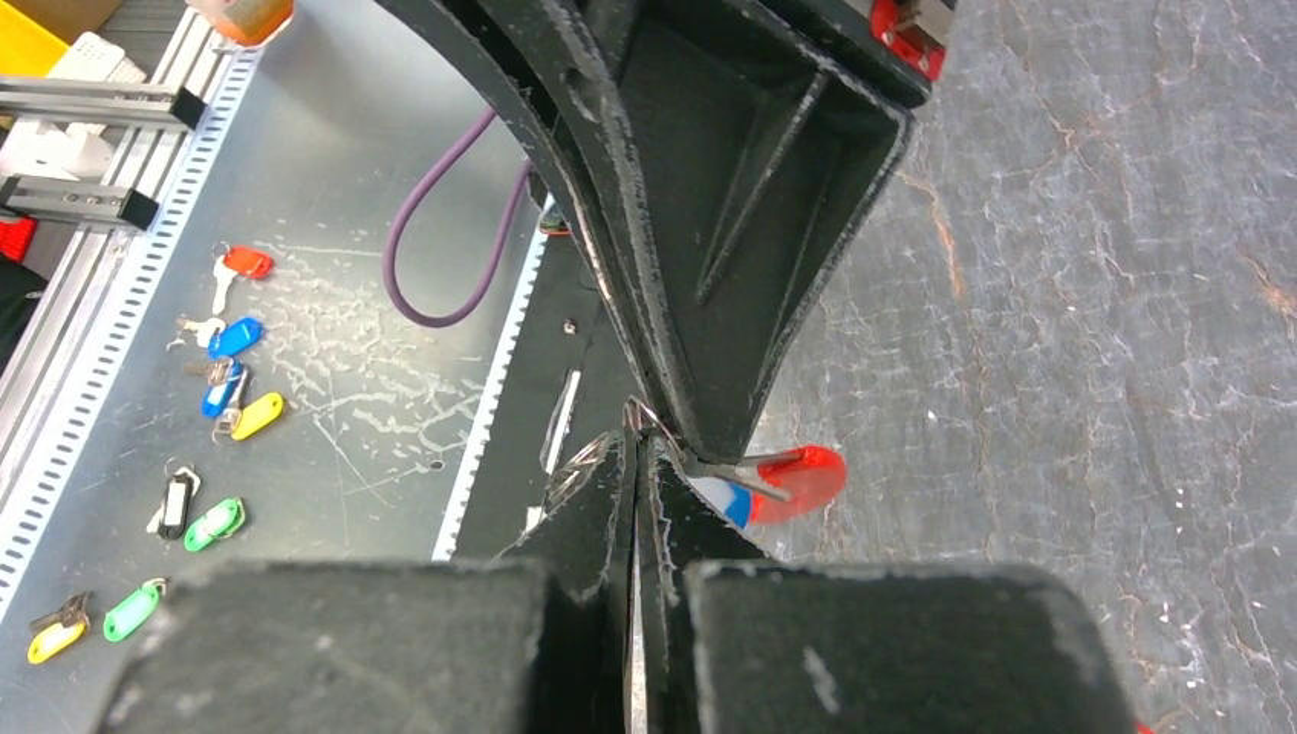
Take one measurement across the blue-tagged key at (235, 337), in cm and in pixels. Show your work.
Physical size ≈ 4.8 cm
Endpoints: (210, 354), (261, 322)
Apparent size = √((261 − 210)² + (354 − 322)²) = 60 px
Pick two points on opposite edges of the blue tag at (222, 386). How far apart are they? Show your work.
Physical size ≈ 4.6 cm
Endpoints: (208, 416), (235, 361)
Apparent size = √((235 − 208)² + (416 − 361)²) = 61 px
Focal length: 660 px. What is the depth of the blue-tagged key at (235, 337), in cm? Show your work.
Distance from the camera = focal length × physical size ÷ apparent size = 660 × 4.8 ÷ 60 = 52.8 cm
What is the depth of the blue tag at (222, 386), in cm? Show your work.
Distance from the camera = focal length × physical size ÷ apparent size = 660 × 4.6 ÷ 61 = 49.8 cm
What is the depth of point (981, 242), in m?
0.420
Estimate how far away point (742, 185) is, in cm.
13.1
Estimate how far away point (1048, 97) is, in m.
0.438
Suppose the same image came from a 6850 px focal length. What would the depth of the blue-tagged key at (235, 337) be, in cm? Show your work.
Distance from the camera = focal length × physical size ÷ apparent size = 6850 × 4.8 ÷ 60 = 548.0 cm
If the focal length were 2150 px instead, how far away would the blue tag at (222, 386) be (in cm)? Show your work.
Distance from the camera = focal length × physical size ÷ apparent size = 2150 × 4.6 ÷ 61 = 162.1 cm
